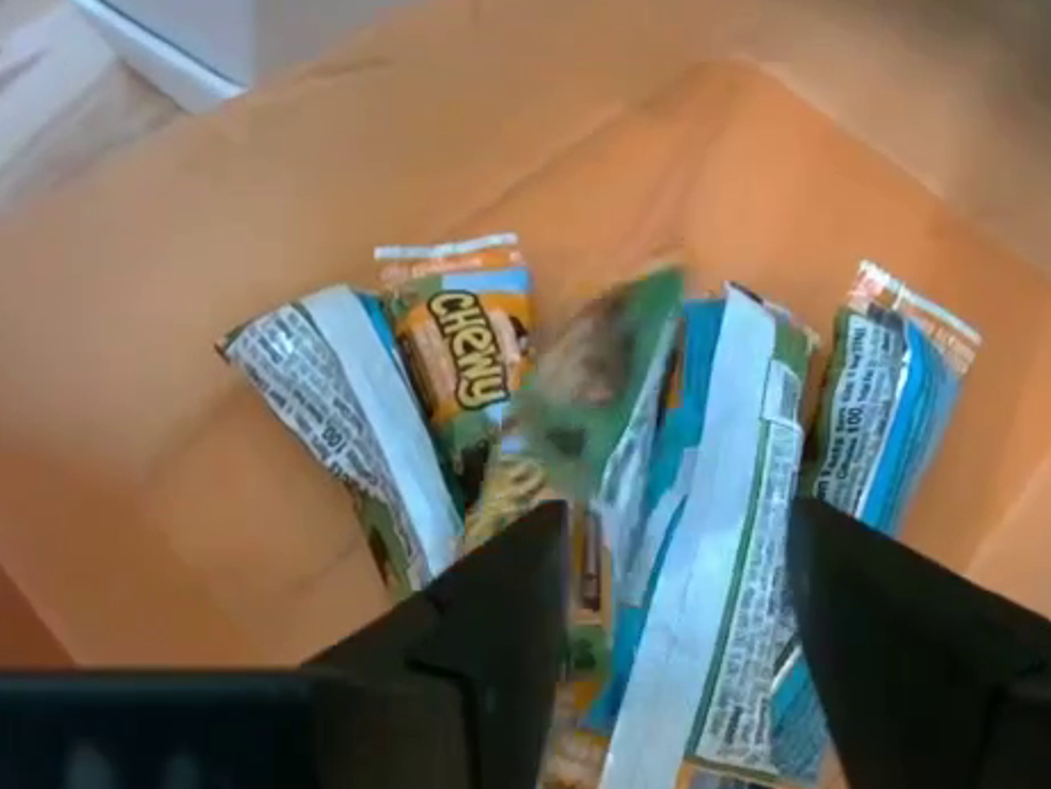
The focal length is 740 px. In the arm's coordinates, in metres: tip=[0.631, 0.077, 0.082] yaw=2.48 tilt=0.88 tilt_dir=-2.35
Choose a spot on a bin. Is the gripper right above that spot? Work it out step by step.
Bin: pixel (153, 286)
Where the gripper would land: (644, 601)
Offset right in the picture ≈ -0.109 m
Offset up in the picture ≈ 0.065 m
Picture right, in the arm's axes = (cos(yaw), sin(yaw)) = (cos(2.48), sin(2.48)) = (-0.789, 0.614)
Picture up, in the arm's axes = (-sin(yaw), cos(yaw)) = (-0.614, -0.789)
Move = offset right × picture right + offset up × picture up = -0.109 × (-0.789, 0.614) + 0.065 × (-0.614, -0.789) = (0.046, -0.118) m
Target = tip + move = (0.631, 0.077) + (0.046, -0.118) = (0.677, -0.041) m
Distance to move = √(0.046² + (-0.118)²) = 0.127 m
Lined up (within 0.02 m)? 0.127 ≥ 0.02, so no
